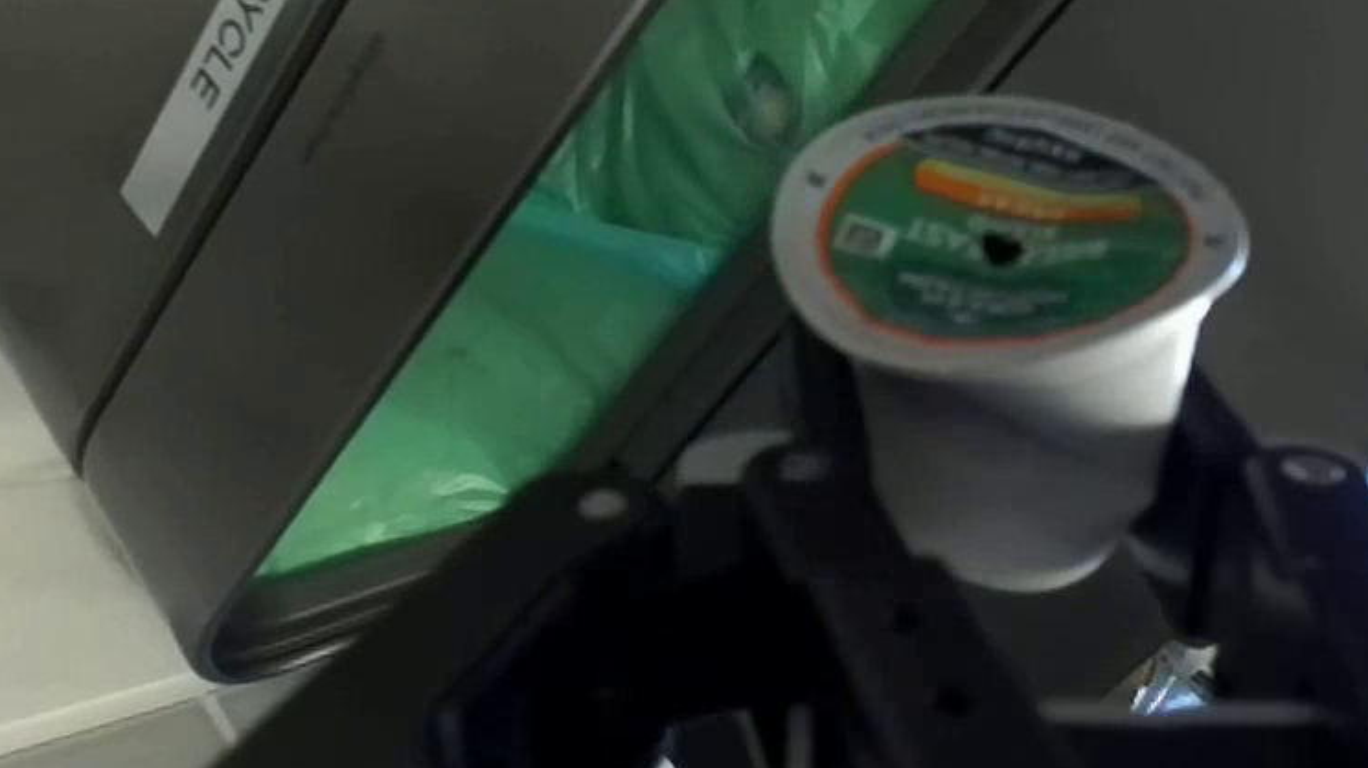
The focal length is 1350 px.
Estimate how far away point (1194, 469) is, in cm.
13.5
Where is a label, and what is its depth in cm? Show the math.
Pixel: (1006, 236)
Endpoints: (820, 232), (1192, 232)
Span in pixels = 1192 - 820 = 372 px
Real span ~ 4.0 cm
Depth = focal length * real span / span in pixels = 1350 * 4.0 / 372 = 14.5 cm
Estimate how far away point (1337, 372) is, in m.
0.26
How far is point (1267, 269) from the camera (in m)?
0.26
